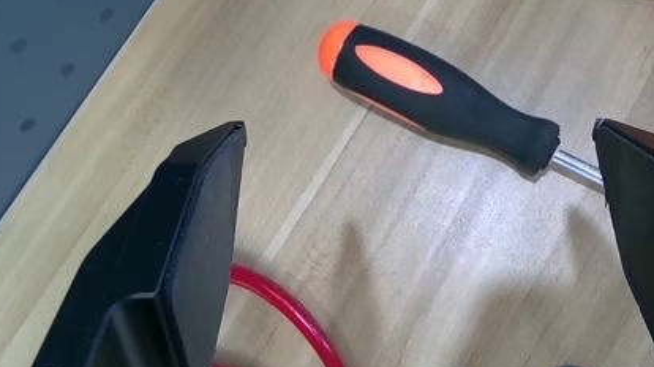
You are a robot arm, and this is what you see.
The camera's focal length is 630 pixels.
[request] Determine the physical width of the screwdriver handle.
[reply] 0.9 inches.
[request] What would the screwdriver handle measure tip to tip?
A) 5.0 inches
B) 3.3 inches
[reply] B)
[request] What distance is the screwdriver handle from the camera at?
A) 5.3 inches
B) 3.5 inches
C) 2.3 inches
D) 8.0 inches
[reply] D)
